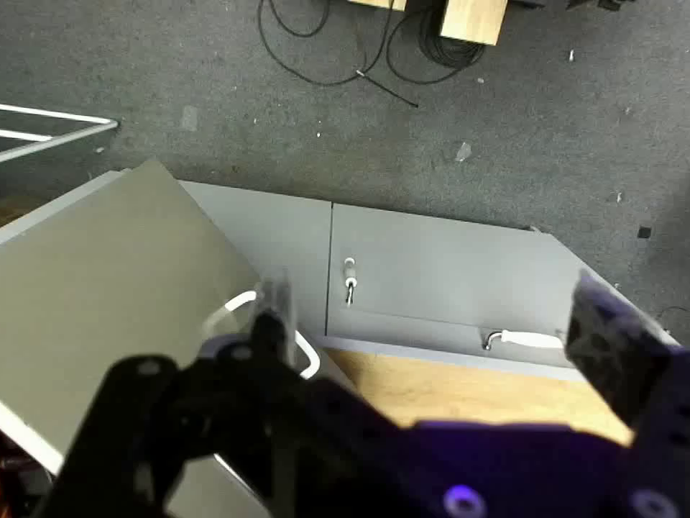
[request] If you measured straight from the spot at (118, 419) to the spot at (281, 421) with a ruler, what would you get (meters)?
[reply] around 0.029 metres
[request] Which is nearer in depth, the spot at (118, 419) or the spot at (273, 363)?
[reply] the spot at (118, 419)
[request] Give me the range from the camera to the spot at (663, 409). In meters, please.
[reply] around 0.096 metres
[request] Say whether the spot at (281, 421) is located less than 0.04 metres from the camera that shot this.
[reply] no
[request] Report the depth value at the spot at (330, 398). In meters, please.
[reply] around 0.095 metres
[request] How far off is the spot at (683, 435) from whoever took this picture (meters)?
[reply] around 0.088 metres
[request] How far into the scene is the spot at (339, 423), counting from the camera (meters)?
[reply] around 0.088 metres
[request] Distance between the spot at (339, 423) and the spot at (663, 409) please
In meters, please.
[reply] around 0.057 metres
